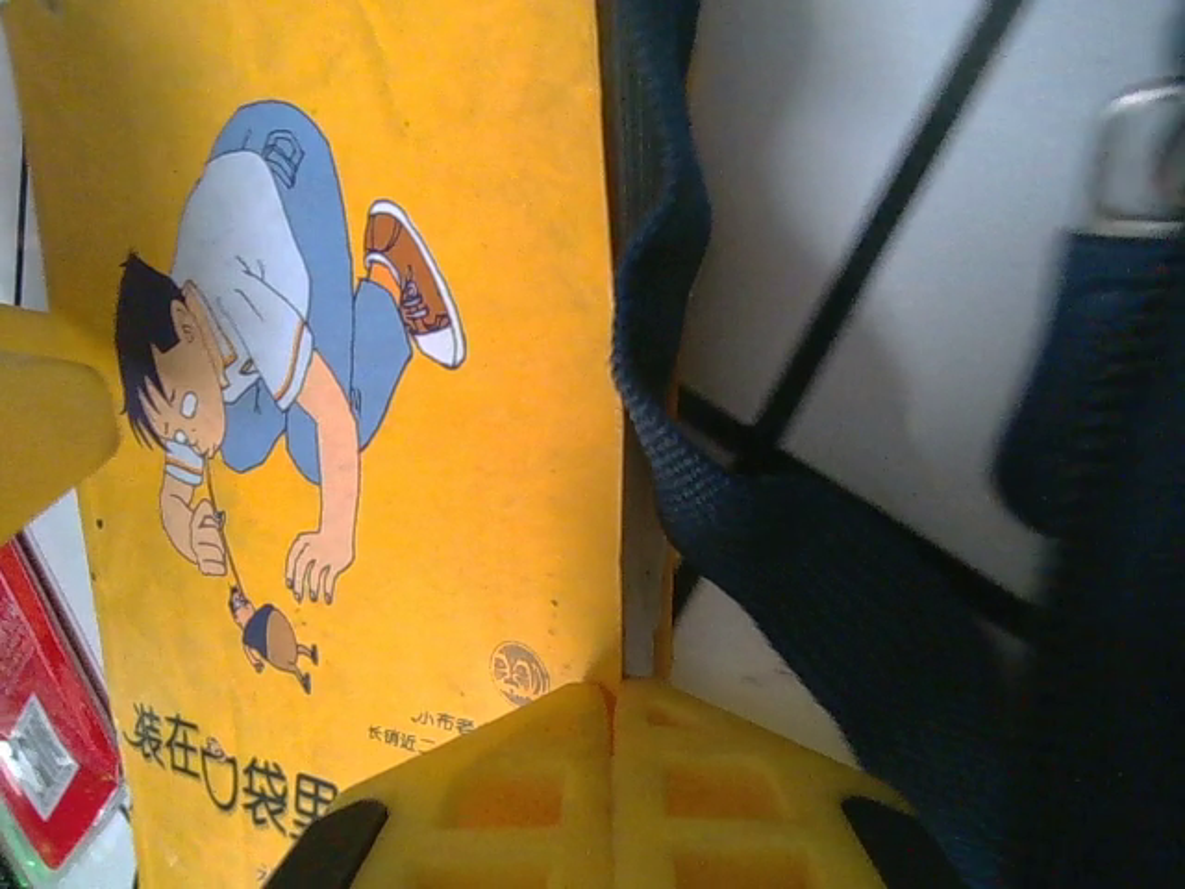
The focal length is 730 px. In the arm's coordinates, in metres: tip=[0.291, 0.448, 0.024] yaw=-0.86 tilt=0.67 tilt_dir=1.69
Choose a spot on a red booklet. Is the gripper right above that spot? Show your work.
Red booklet: pixel (60, 758)
Spot straight below the gripper: (608, 722)
Gap right in the image ≈ -0.198 m
Gap up in the image ≈ -0.066 m
Image right, in the arm's axes = (cos(yaw), sin(yaw)) = (cos(-0.86), sin(-0.86)) = (0.652, -0.758)
Image up, in the arm's axes = (-sin(yaw), cos(yaw)) = (0.758, 0.652)
Move = gap right × image right + gap up × image up = -0.198 × (0.652, -0.758) + (-0.066) × (0.758, 0.652) = (-0.179, 0.107) m
New position = tip + move = (0.291, 0.448) + (-0.179, 0.107) = (0.112, 0.555) m
Distance to move = √((-0.179)² + 0.107²) = 0.209 m
Lined up (within 0.02 m)? 0.209 ≥ 0.02, so no
